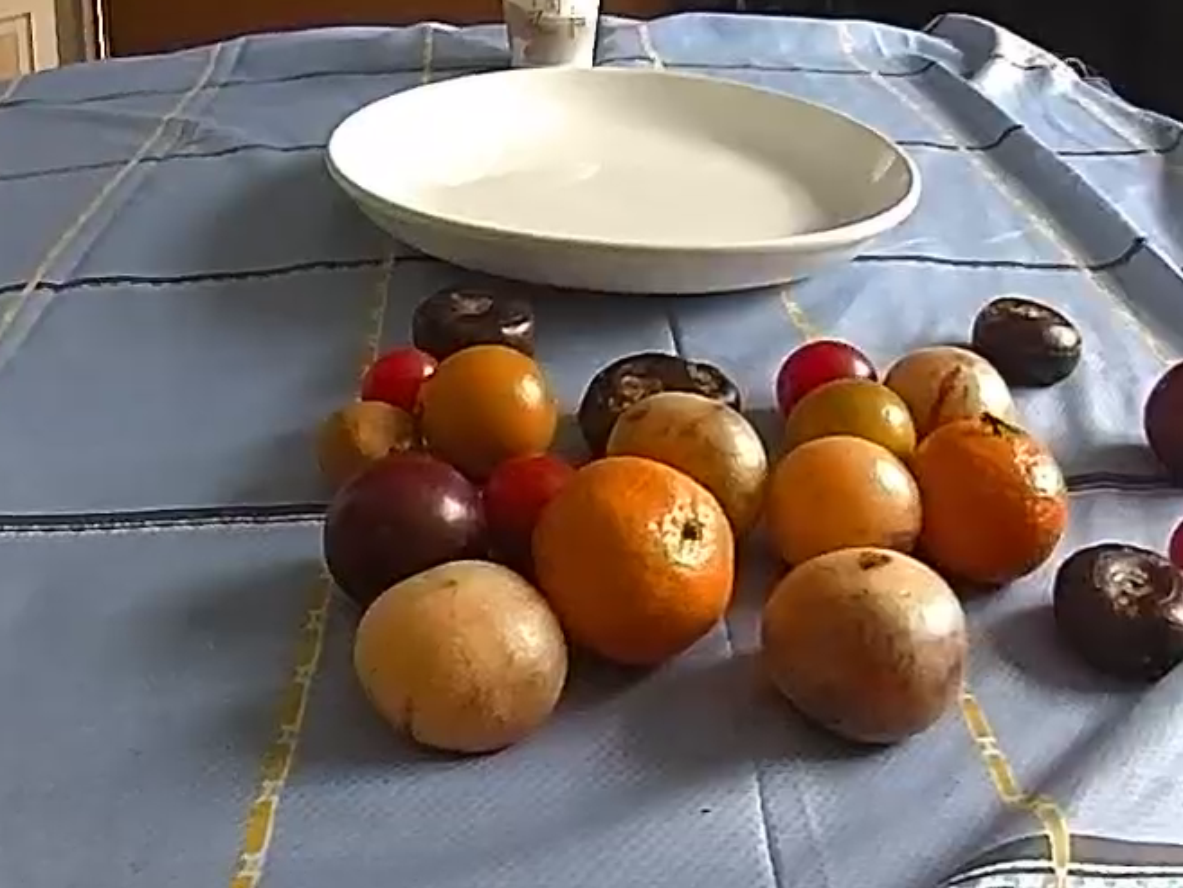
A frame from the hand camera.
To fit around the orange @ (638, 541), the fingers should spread 0.044 meters.
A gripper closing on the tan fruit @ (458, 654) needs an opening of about 0.042 meters.
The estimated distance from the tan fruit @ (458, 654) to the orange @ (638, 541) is 0.047 meters.
